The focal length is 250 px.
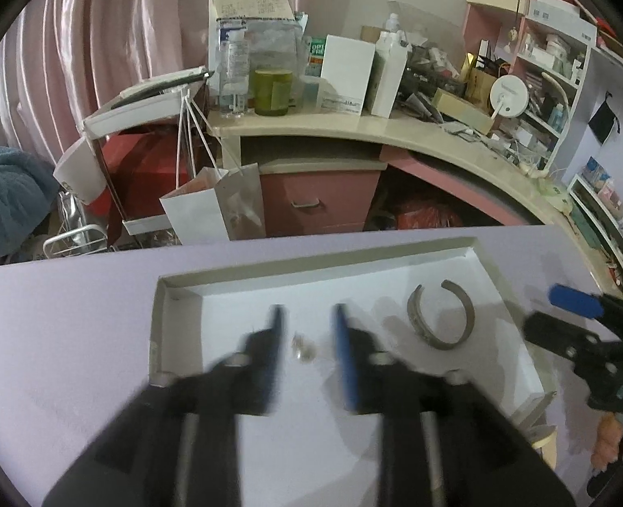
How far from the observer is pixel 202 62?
52.7 centimetres

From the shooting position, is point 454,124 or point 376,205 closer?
point 454,124

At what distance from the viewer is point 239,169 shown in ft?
1.437

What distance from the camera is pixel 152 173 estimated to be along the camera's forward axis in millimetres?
395

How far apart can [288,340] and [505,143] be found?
2.917ft

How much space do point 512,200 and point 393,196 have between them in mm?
447

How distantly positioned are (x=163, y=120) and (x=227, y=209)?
326 millimetres

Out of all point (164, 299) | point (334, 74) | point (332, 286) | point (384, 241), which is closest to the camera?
point (164, 299)

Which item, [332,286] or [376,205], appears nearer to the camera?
[332,286]

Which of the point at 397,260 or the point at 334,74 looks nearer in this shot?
the point at 397,260

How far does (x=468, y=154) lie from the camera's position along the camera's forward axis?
50.1cm

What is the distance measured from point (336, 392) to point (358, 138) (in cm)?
45.9

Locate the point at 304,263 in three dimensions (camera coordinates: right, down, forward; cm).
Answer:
(-0.5, 0.8, 18.7)

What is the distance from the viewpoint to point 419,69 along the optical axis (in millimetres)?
596

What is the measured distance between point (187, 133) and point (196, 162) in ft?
0.228

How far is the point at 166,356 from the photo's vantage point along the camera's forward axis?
13.2 centimetres

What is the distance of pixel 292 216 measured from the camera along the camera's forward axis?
2.044 ft

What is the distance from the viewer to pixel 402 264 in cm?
21.3

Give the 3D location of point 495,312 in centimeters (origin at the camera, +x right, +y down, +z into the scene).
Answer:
(18.3, 5.8, 19.3)

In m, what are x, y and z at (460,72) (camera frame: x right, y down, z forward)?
(0.581, -0.698, 0.643)

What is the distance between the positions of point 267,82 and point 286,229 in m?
0.369

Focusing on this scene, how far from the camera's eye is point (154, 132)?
46.5 cm

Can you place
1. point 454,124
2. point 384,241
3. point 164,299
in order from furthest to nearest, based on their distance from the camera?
point 454,124 > point 384,241 > point 164,299
